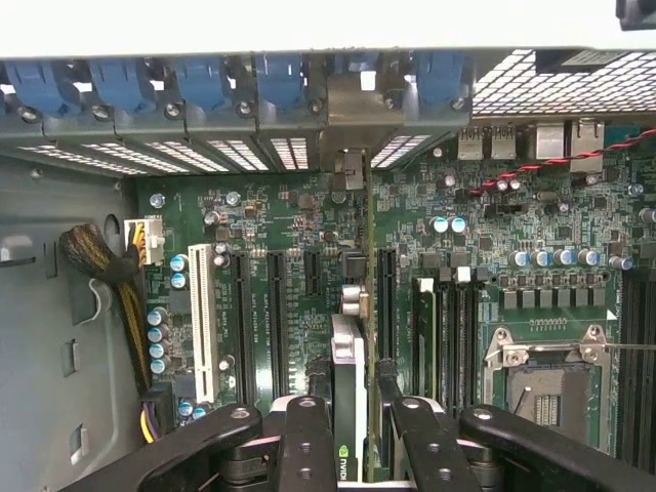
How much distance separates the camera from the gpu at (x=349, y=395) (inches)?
5.3
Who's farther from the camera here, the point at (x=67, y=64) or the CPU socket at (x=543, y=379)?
CPU socket at (x=543, y=379)
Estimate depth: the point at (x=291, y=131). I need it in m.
0.121
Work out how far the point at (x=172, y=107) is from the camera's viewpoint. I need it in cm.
11.2
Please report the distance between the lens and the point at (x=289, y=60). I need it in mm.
100
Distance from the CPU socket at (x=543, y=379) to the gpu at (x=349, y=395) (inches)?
6.2
